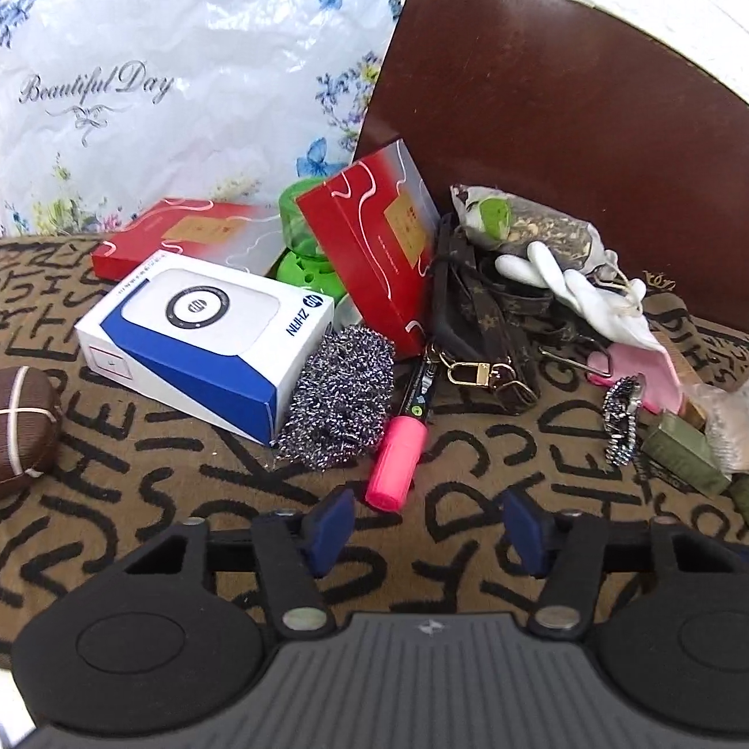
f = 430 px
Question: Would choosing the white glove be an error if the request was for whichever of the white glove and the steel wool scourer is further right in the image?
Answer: no

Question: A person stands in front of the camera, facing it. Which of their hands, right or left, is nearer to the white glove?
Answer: left

